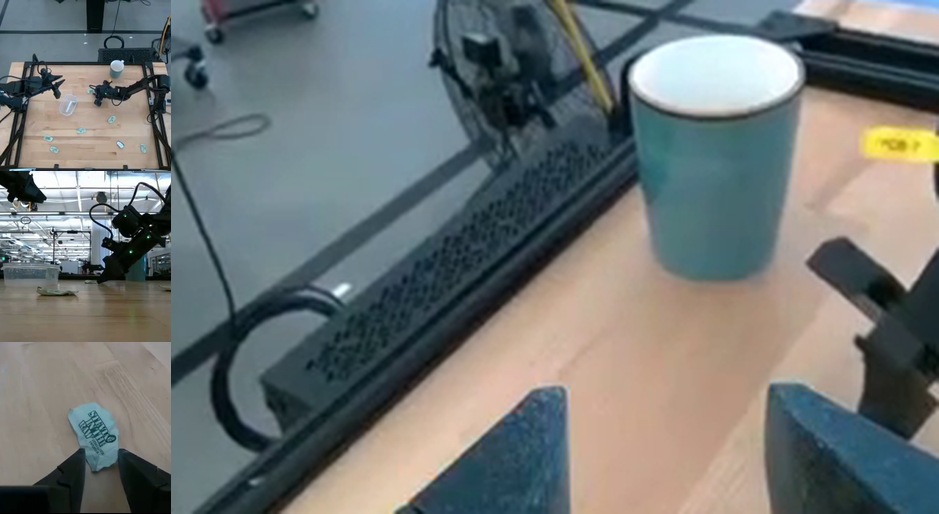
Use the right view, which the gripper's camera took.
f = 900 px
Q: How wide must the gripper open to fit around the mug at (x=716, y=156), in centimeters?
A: 8
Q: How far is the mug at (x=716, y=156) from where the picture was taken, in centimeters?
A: 46
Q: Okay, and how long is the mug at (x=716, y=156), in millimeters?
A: 138
